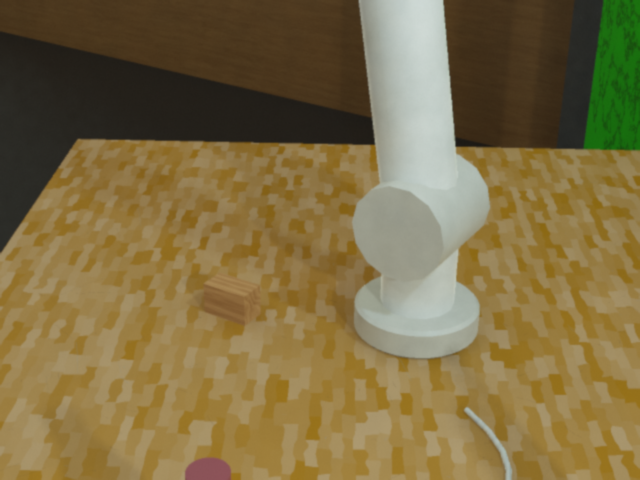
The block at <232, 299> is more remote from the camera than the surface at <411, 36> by 167 millimeters.
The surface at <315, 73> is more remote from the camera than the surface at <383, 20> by 2920 millimeters.
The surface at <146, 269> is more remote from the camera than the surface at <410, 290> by 182 millimeters.
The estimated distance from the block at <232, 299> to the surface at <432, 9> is 392 millimeters.
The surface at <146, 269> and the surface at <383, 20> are 472 millimeters apart.
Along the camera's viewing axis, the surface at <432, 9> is 980 millimeters out.
